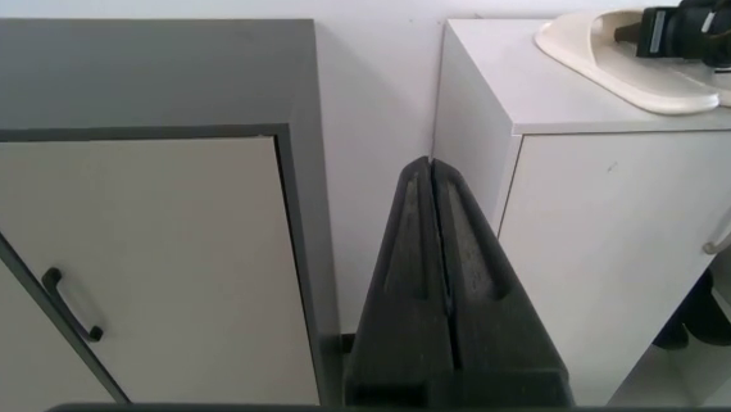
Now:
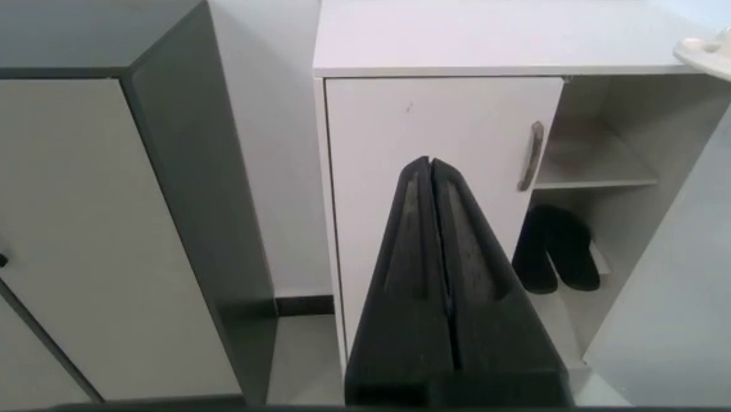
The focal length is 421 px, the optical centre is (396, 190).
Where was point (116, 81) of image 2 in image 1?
[271, 139]
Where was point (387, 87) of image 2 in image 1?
[593, 144]
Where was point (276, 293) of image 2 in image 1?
[342, 329]
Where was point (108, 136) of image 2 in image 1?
[248, 201]
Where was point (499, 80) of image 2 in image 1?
[720, 134]
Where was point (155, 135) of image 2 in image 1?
[300, 197]
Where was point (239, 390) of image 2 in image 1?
out of view
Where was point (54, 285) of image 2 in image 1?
[151, 358]
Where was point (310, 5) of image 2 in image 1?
[431, 29]
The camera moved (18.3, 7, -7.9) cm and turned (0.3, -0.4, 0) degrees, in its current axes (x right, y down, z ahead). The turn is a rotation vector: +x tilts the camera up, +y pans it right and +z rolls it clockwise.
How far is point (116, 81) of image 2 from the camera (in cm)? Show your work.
Same point in image 1: (271, 139)
Lens distortion: small
Without the rotation = (271, 139) rotated by (-0.3, 0.4, 0) degrees = (274, 141)
Disparity in x = 274 - 116 = 158 px
Pixels from centre = 274 - 396 = -122 px
Depth = (focal length * move right - pixels from centre * move ahead) / disparity = (421 * 18.3 - (-122) * (-7.9)) / 158 = (7704.3 - 963.8) / 158 = 6740.5 / 158 = 42.7 cm
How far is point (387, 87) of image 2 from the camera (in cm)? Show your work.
Same point in image 1: (593, 144)
Lens distortion: small
Without the rotation = (593, 144) rotated by (-0.3, 0.4, 0) degrees = (596, 146)
Disparity in x = 596 - 387 = 209 px
Pixels from centre = 596 - 396 = 200 px
Depth = (focal length * move right - pixels from centre * move ahead) / disparity = (421 * 18.3 - 200 * (-7.9)) / 209 = (7704.3 - (-1580)) / 209 = 9284.3 / 209 = 44.4 cm
